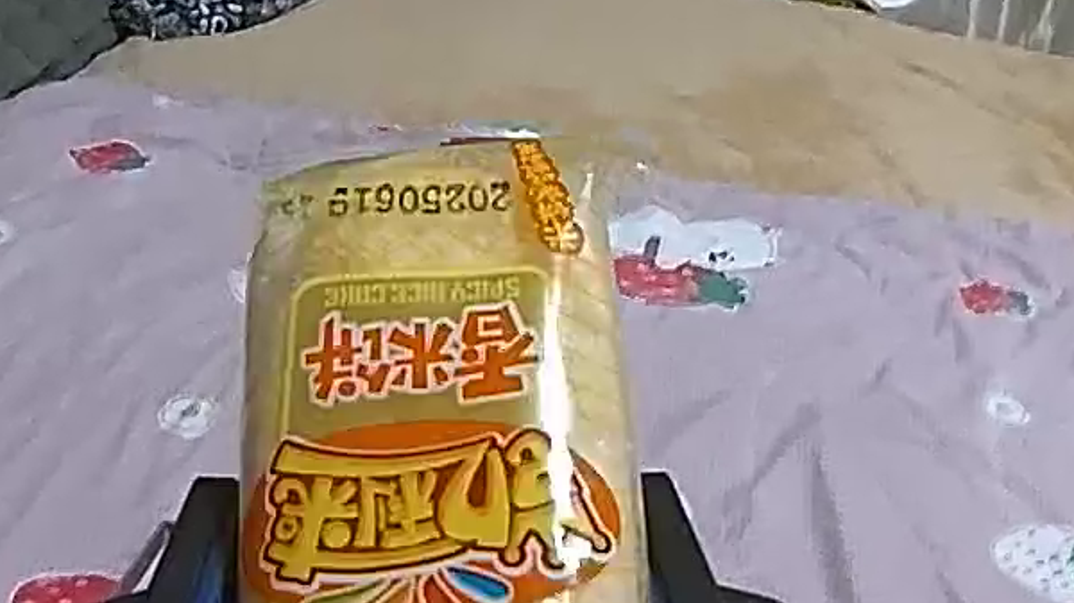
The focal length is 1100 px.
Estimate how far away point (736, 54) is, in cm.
130.0
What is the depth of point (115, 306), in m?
0.714
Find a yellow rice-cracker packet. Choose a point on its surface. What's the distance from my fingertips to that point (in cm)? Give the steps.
Where the fingertips would meet: at (448, 524), depth ≈ 12.9 cm
Yellow rice-cracker packet: at (443, 541), depth ≈ 9.5 cm
Forward = object depth − fingertip depth = 9.5 − 12.9 = -3.4 cm
Right of the fingertips ≈ -0.1 cm
Down from the fingertips ≈ -0.8 cm
Distance = √(forward² + right² + down²) = √((-3.4)² + (-0.1)² + (-0.8)²) = 3.5 cm
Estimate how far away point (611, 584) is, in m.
0.093
